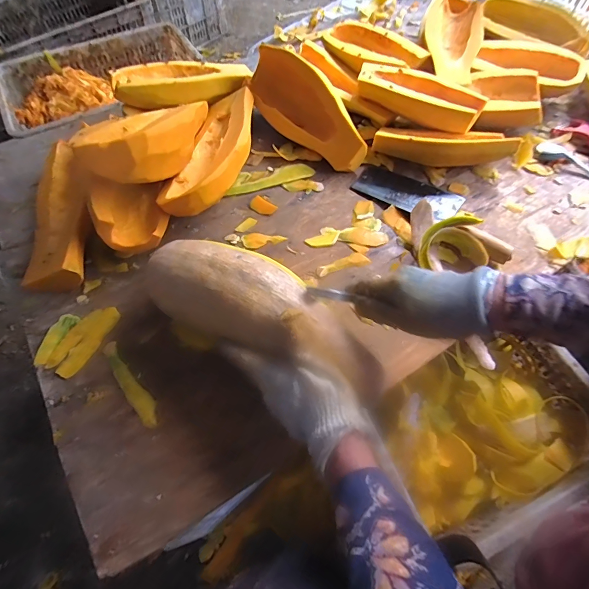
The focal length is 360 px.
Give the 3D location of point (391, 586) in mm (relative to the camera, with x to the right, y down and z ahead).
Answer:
(67, 203, 246)

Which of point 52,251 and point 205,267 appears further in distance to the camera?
point 52,251

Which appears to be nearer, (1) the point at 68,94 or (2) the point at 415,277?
(2) the point at 415,277

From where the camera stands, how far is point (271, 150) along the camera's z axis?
0.653 metres

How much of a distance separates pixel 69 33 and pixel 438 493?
1518 mm

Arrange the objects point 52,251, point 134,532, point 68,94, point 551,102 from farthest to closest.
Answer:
point 68,94 > point 551,102 > point 52,251 > point 134,532

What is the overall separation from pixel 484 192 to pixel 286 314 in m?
0.457

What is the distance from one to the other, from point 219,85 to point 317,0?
5.038 ft

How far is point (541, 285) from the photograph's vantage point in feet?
1.016

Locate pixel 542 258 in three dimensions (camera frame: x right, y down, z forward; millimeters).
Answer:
(373, -54, 535)

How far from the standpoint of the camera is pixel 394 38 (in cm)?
72.1

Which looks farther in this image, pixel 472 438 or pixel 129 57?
pixel 129 57

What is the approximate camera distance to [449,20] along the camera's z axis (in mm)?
752

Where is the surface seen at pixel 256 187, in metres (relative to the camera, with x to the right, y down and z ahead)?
(-0.064, -0.181, 0.601)

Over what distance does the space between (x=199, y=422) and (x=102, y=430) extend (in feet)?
0.360

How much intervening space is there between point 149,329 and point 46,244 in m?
0.188

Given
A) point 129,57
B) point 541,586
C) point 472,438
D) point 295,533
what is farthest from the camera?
point 129,57

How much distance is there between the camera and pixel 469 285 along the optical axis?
0.331 m

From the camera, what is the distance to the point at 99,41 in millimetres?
1047

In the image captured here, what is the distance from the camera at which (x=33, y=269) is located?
1.526 ft

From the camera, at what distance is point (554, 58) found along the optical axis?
2.305 feet

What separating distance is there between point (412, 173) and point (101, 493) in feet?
2.086

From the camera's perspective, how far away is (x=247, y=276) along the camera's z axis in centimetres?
37.4
